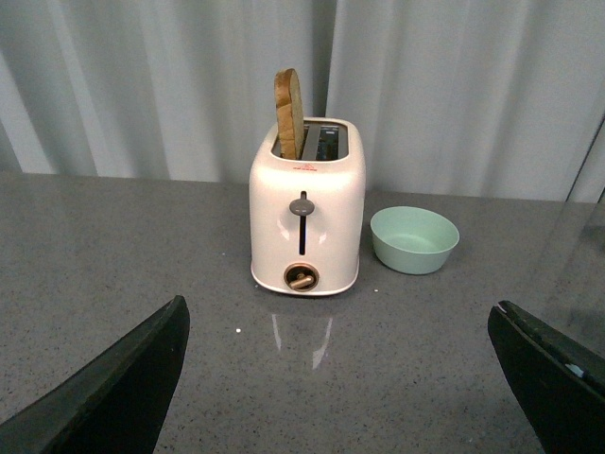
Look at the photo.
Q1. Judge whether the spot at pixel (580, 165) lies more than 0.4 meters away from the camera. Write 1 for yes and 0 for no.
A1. 1

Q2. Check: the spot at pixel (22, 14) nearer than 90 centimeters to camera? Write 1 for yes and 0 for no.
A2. 1

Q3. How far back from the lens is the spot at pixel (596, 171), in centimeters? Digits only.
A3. 66.3

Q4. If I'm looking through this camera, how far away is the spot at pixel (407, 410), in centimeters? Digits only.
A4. 33.5

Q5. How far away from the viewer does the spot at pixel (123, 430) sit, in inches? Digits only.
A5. 2.8

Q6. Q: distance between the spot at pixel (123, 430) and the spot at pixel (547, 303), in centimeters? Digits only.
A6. 51.7

